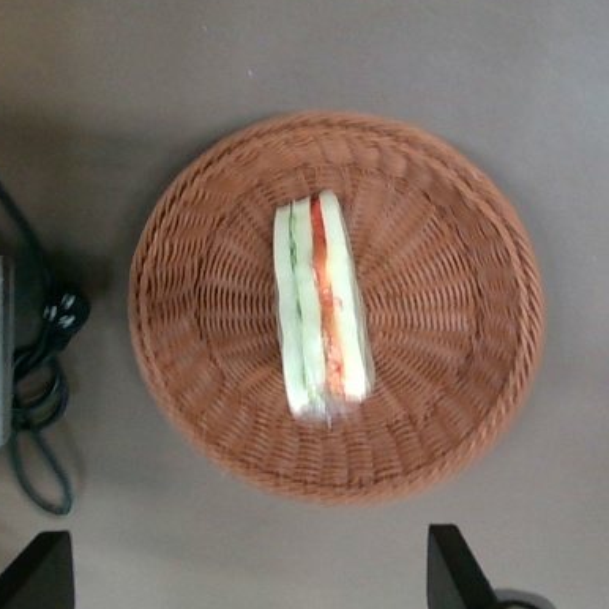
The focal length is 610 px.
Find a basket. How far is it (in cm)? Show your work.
Pixel: (459, 385)
Edges: (130, 307), (543, 307)
Size in pixels = 543 - 130 = 413 px
Physical size ≈ 29.1 cm
Distance from the camera = focal length * physical size / size in pixels = 610 * 29.1 / 413 = 43.0 cm
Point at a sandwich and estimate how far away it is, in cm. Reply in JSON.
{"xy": [324, 305], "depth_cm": 37.8}
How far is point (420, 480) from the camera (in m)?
0.468
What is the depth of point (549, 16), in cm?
40.3
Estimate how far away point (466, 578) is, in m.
0.128
